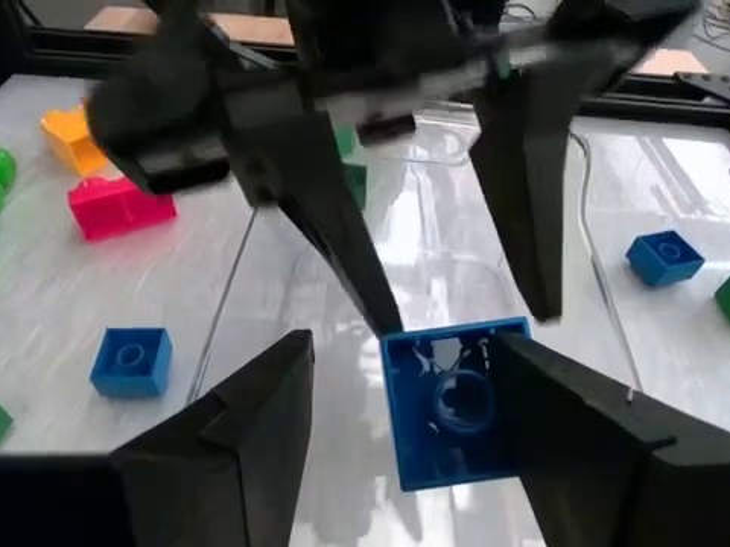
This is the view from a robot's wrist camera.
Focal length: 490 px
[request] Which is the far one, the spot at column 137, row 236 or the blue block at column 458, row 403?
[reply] The spot at column 137, row 236 is further away.
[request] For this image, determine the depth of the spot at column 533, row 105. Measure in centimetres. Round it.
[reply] Somewhere near 15 cm.
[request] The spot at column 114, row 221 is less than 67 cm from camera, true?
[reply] Yes
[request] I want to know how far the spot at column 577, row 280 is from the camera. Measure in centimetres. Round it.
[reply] Estimated at 34 cm.
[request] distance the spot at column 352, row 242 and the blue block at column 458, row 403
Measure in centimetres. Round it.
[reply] About 6 cm apart.
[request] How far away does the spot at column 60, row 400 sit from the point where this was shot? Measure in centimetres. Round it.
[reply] It's roughly 26 cm from the lens.
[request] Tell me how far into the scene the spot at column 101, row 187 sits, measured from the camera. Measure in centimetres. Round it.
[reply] Maybe 33 cm.
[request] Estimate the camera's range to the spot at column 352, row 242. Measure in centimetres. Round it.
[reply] About 14 cm.
